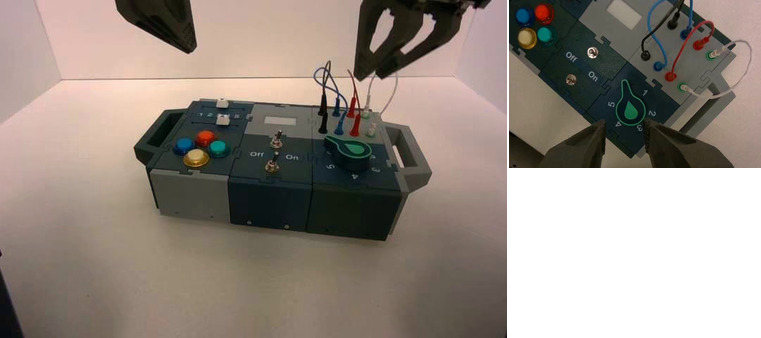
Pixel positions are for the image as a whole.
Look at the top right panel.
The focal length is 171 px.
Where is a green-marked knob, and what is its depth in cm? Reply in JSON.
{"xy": [631, 109], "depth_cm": 23.4}
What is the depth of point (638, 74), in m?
0.250
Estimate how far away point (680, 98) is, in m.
0.242
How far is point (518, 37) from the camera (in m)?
0.268
